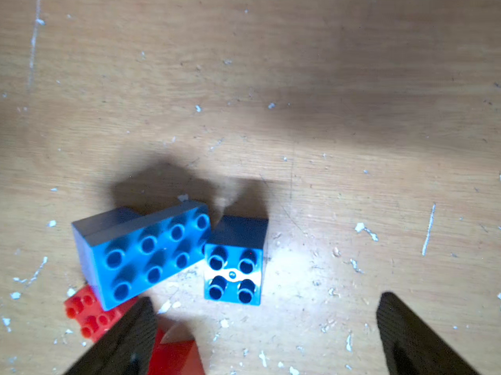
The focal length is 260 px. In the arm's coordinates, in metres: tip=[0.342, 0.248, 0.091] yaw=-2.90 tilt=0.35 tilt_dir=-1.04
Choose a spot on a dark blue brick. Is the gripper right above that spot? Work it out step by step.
Dark blue brick: at (233, 274)
Going straight down, the gripper lands at: (274, 225)
Offset right in the picture ≈ -0.019 m
Offset up in the picture ≈ -0.012 m
Picture right, in the arm's axes = (cos(yaw), sin(yaw)) = (cos(-2.90), sin(-2.90)) = (-0.971, -0.239)
Picture up, in the arm's axes = (-sin(yaw), cos(yaw)) = (0.239, -0.971)
Move = offset right × picture right + offset up × picture up = -0.019 × (-0.971, -0.239) + (-0.012) × (0.239, -0.971) = (0.016, 0.016) m
Target = tip + move = (0.342, 0.248) + (0.016, 0.016) = (0.358, 0.264) m
Length of the move = √(0.016² + 0.016²) = 0.023 m
Lined up (within 0.02 m)? 0.023 ≥ 0.02, so no
